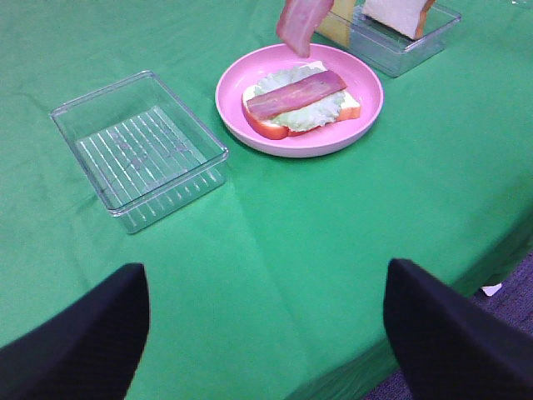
sideways offset of the plate near (x=326, y=139) from fingertips - 81 millimeters right
end effector approach offset of the plate near (x=326, y=139) - 382 millimeters
the bread slice near (x=269, y=129) lateral side vs the fingertips - Right
fingers to the bread slice near (x=269, y=129) forward along the gripper's pointing direction - 385 millimeters
